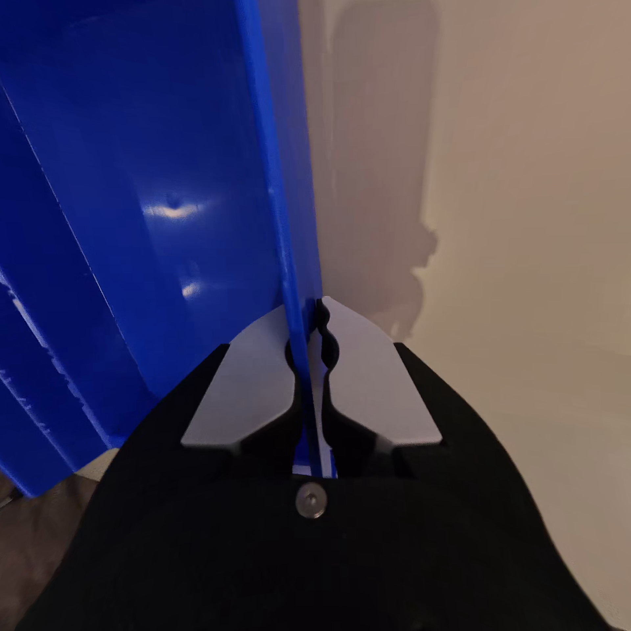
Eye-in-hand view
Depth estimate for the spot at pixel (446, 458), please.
Close to 6.1 cm.

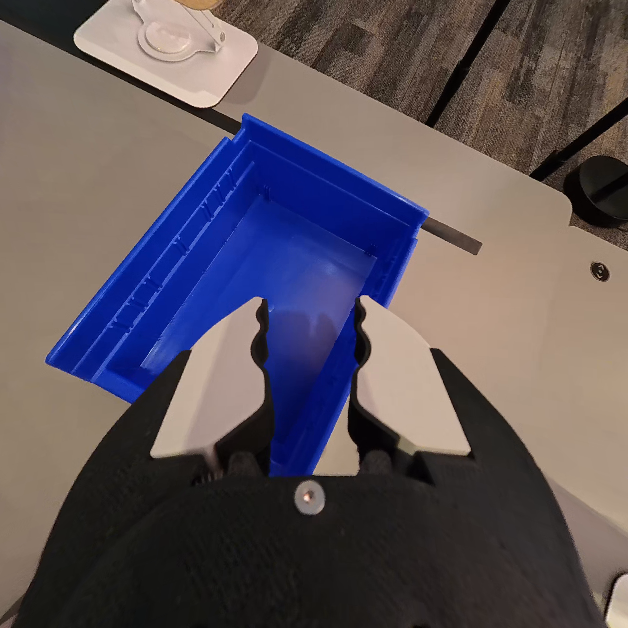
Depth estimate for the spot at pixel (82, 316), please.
Close to 20.2 cm.

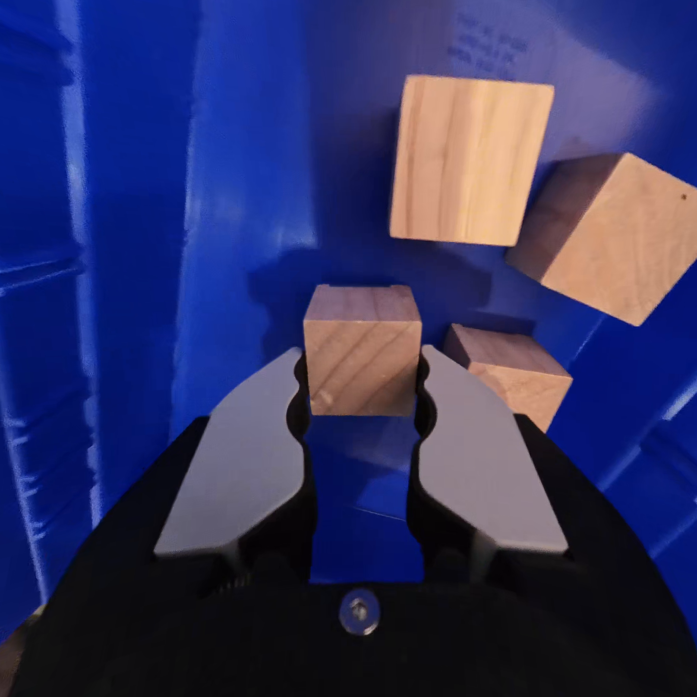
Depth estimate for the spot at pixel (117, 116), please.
Close to 10.3 cm.

